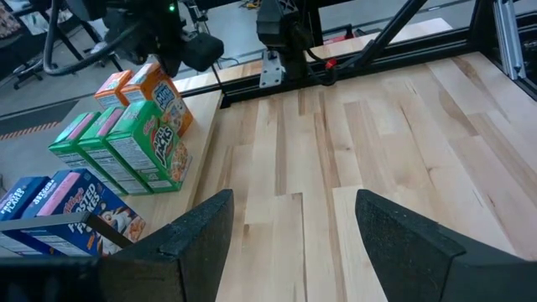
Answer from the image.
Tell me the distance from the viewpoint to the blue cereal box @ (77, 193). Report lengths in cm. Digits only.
29.2

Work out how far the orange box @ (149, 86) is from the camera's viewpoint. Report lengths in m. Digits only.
0.447

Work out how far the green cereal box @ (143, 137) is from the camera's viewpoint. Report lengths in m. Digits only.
0.351

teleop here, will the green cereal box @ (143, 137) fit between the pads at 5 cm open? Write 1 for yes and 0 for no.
0

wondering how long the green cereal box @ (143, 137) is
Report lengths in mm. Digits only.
127

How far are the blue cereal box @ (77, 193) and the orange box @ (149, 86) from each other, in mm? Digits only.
218

